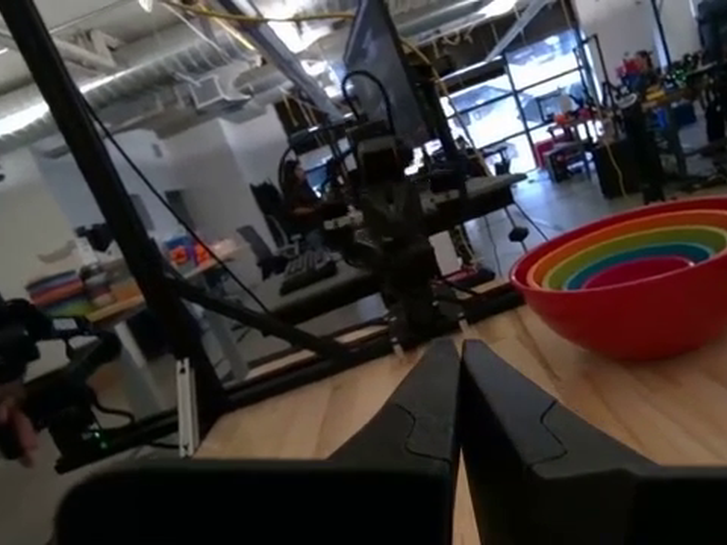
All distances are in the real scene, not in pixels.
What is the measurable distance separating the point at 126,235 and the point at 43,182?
460.3 cm

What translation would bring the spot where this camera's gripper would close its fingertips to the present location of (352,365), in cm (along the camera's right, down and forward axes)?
(-3.7, 12.7, 67.0)

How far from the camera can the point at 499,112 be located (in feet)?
16.448

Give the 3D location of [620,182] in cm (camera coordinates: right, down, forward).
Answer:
(231.0, -81.3, 422.5)

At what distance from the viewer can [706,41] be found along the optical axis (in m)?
3.582

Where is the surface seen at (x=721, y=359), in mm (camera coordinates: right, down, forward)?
(326, 79, 417)

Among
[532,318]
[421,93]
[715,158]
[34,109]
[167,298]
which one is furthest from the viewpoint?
[34,109]

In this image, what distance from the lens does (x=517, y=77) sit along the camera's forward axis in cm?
496.3

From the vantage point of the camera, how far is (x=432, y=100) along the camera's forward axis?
123.8cm

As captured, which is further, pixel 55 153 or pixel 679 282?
pixel 55 153

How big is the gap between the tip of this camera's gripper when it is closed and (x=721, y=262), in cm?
38.4

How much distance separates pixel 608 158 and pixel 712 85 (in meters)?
0.954

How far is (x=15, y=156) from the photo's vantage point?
4.534m

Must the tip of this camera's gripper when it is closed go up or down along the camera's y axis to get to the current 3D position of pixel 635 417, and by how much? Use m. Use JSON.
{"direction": "down", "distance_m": 0.103}

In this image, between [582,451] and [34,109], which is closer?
[582,451]

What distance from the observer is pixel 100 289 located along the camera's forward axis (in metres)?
2.364

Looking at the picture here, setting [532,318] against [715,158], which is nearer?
[532,318]

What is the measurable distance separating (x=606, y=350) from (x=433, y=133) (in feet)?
2.786

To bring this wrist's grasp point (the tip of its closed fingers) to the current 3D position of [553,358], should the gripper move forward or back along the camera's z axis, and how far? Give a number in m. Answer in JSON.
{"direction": "forward", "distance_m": 0.436}

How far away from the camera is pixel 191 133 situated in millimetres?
5319

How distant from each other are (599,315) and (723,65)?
437.7 cm

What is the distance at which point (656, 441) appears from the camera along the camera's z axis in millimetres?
356

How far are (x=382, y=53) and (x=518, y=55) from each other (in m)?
4.382

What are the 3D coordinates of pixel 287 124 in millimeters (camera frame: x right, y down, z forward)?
(-809, -1587, 5394)

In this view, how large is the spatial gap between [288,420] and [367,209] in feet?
0.990

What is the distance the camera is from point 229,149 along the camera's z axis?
5375mm

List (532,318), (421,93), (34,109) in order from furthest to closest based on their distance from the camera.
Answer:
(34,109) > (421,93) > (532,318)
